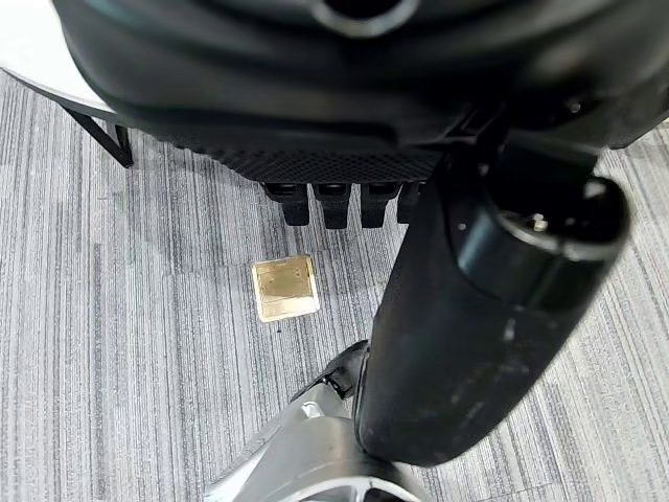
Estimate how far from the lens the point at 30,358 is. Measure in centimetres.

It's roughly 56.8 centimetres from the lens.

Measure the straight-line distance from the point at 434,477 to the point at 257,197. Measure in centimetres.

Roughly 63.6 centimetres in a straight line.

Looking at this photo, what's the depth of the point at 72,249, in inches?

The point at 72,249 sits about 24.6 inches away.

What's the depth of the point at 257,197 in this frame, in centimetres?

The point at 257,197 sits about 67.3 centimetres away.

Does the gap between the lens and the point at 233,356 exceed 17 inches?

Yes.

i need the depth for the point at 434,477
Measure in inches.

Close to 22.2 inches.

